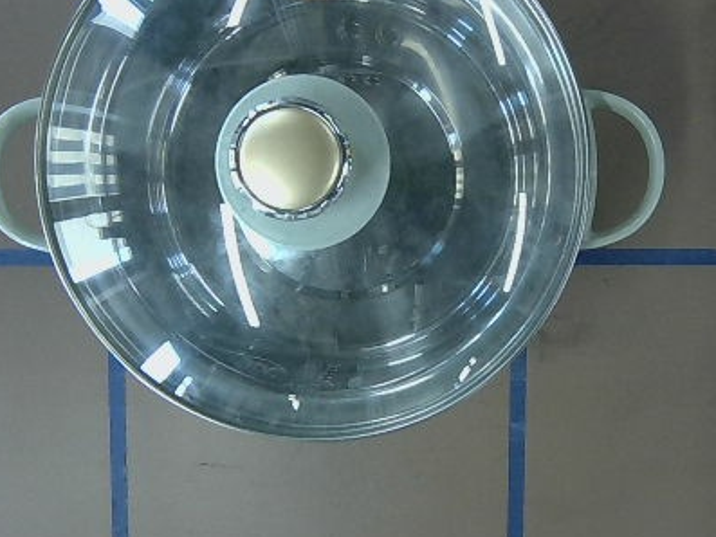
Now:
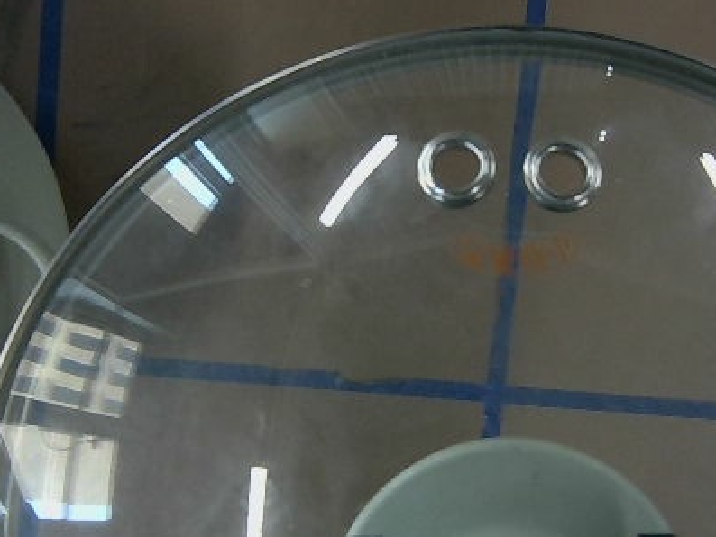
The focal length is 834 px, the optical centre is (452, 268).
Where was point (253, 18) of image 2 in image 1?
out of view
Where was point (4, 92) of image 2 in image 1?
hidden
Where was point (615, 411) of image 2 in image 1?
out of view
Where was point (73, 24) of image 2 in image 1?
out of view
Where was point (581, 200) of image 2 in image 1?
out of view
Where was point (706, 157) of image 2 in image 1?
out of view
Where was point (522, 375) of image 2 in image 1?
out of view
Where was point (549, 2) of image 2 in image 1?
out of view
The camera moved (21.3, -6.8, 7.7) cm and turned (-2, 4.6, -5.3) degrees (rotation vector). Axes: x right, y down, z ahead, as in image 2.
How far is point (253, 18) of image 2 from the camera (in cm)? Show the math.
Match in image 1: out of view, so can't triangulate
Depth by eye ≈ 41.1 cm
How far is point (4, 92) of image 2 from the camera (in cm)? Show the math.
Match in image 1: hidden, so can't triangulate
Depth by eye ≈ 37.0 cm
